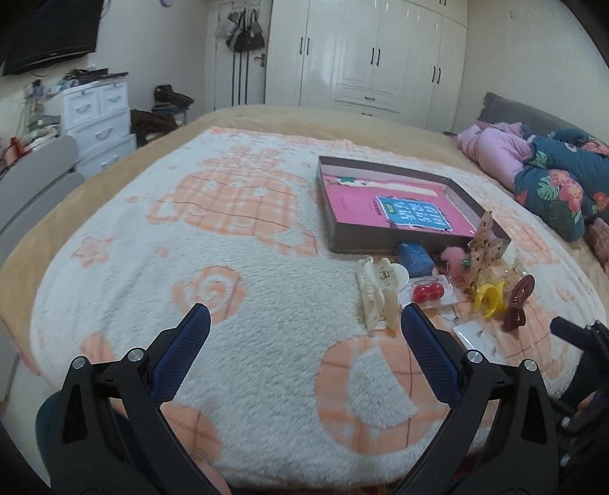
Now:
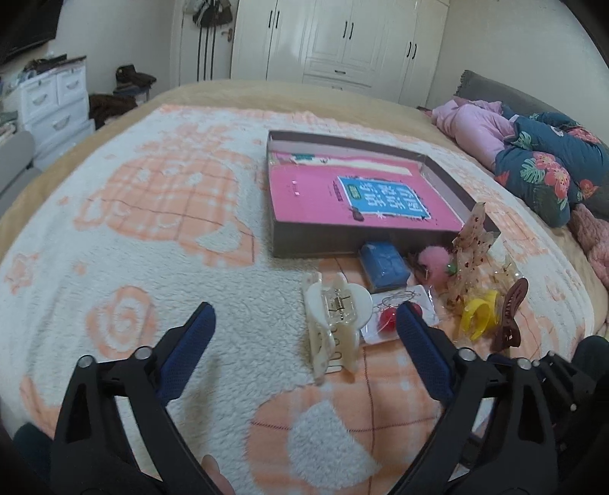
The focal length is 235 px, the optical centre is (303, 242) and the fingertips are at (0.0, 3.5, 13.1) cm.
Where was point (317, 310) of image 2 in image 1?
[371, 278]
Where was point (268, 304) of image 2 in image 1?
[332, 281]
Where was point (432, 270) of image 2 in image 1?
[451, 263]
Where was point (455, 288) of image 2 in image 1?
[470, 278]
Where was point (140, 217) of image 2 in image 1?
[216, 218]
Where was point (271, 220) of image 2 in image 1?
[332, 223]
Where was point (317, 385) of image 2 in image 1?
[369, 337]
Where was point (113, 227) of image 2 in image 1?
[191, 223]
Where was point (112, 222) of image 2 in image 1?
[190, 219]
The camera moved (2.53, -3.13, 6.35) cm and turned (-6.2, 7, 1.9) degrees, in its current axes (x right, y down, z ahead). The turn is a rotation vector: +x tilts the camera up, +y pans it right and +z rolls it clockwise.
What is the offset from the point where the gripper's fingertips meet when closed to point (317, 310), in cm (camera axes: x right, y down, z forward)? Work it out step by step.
In image 1: (371, 278)
Lens distortion: small
Corrected for the turn = (371, 278) rotated by (6.2, -7, -1.9) degrees = (341, 250)
Shift in y = 250 - 310 = -60 px
Pixels from centre = 250 - 242 = 8 px
Depth = (focal length * move down - pixels from centre * move ahead) / shift = (235 * (-3.13) - 8 * 6.35) / (-60) = (-735.55 - 50.8) / (-60) = -786.35 / (-60) = 13.1 cm
Right of the camera = (x - centre x) * depth / focal length = (317 - 303) * 13.1 / 235 = 0.8 cm
Down from the camera = (y - centre y) * depth / focal length = (310 - 242) * 13.1 / 235 = 3.8 cm
Offset = (right, down, depth) - fingertips = (0.8, 3.8, 13.1) - (0.0, 3.5, 13.1) = (0.8, 0.3, 0.0) cm
Between the fingers? yes
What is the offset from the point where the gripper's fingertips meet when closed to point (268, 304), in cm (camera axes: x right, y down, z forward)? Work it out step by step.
In image 1: (332, 281)
Lens distortion: small
Corrected for the turn = (332, 281) rotated by (6.2, -7, -1.9) degrees = (304, 255)
Shift in y = 255 - 304 = -49 px
Pixels from centre = 255 - 242 = 13 px
Depth = (focal length * move down - pixels from centre * move ahead) / shift = (235 * (-3.13) - 13 * 6.35) / (-49) = (-735.55 - 82.55) / (-49) = -818.1 / (-49) = 16.7 cm
Right of the camera = (x - centre x) * depth / focal length = (268 - 303) * 16.7 / 235 = -2.5 cm
Down from the camera = (y - centre y) * depth / focal length = (304 - 242) * 16.7 / 235 = 4.4 cm
Offset = (right, down, depth) - fingertips = (-2.5, 4.4, 16.7) - (0.0, 3.5, 13.1) = (-2.5, 0.9, 3.6) cm
Between the fingers? no
